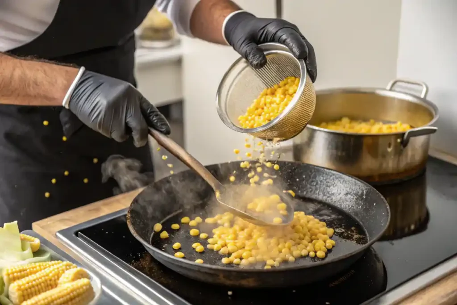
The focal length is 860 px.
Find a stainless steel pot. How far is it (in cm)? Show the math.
Location: (371, 146)
Edges: (293, 140), (434, 127)
Size in pixels = sqrt((434 - 293)**2 + (140 - 127)**2) = 142 px
Actual size ~ 23.1 cm
Distance from the camera = focal length * actual size / size in pixels = 860 * 23.1 / 142 = 139.9 cm
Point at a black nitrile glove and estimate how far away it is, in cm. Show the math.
Location: (114, 109)
Edges: (73, 91), (169, 133)
Size in pixels = sqrt((169 - 73)**2 + (133 - 91)**2) = 105 px
Actual size ~ 15.2 cm
Distance from the camera = focal length * actual size / size in pixels = 860 * 15.2 / 105 = 124.5 cm
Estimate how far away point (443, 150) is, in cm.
155.7
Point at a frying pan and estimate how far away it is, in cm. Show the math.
Location: (313, 198)
Edges: (128, 227), (388, 220)
Size in pixels = sqrt((388 - 128)**2 + (227 - 220)**2) = 260 px
Actual size ~ 38.2 cm
Distance from the camera = focal length * actual size / size in pixels = 860 * 38.2 / 260 = 126.4 cm
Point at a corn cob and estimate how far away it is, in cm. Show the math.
Location: (73, 275)
Edges: (58, 280), (87, 271)
Size in pixels = sqrt((87 - 58)**2 + (280 - 271)**2) = 30 px
Actual size ~ 3.6 cm
Distance from the camera = focal length * actual size / size in pixels = 860 * 3.6 / 30 = 103.2 cm
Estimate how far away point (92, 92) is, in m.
1.245
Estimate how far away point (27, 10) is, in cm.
137.0
